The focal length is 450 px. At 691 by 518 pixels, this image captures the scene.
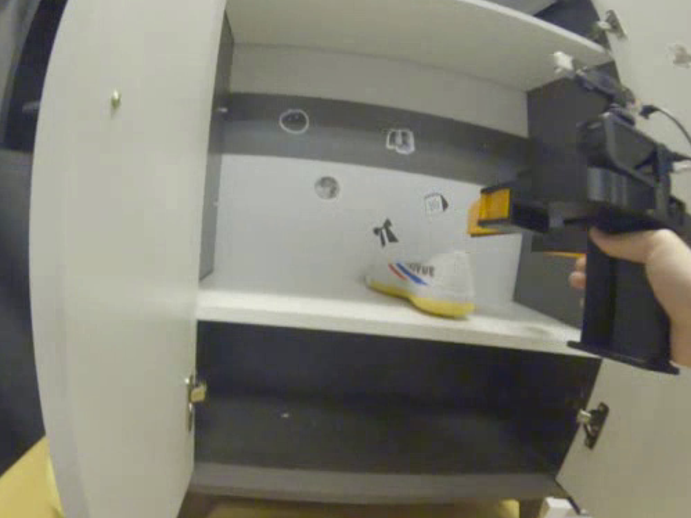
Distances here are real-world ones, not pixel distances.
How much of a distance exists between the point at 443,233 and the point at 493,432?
1.133 ft

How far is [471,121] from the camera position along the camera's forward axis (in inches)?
26.50

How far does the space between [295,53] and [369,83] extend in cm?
12.0

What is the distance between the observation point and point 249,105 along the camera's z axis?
0.60m

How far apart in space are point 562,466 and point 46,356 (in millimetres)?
584

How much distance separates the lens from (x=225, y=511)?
1.525ft

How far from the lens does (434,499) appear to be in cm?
39.9

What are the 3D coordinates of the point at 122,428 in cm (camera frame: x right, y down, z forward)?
(-11.8, 10.0, 19.7)

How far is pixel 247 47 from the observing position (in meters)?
0.60

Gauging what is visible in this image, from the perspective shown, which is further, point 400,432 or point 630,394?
point 400,432

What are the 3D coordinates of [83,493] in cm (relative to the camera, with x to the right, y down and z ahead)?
(-11.3, 11.3, 14.2)

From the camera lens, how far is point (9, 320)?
0.60 meters

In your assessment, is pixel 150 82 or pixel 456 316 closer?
pixel 150 82

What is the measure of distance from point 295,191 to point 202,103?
280mm

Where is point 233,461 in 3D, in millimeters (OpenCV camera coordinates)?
(-117, 248, 419)

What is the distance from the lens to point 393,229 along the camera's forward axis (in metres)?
0.66

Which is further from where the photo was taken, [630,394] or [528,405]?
[528,405]

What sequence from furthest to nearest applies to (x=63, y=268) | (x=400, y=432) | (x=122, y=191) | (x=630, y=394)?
(x=400, y=432) → (x=630, y=394) → (x=122, y=191) → (x=63, y=268)

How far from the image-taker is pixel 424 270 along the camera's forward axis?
1.623 feet

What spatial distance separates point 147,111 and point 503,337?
0.39 metres

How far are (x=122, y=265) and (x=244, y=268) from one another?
16.41 inches

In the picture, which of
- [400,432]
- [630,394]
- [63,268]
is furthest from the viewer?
[400,432]

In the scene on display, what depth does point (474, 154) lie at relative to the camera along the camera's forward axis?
0.68m
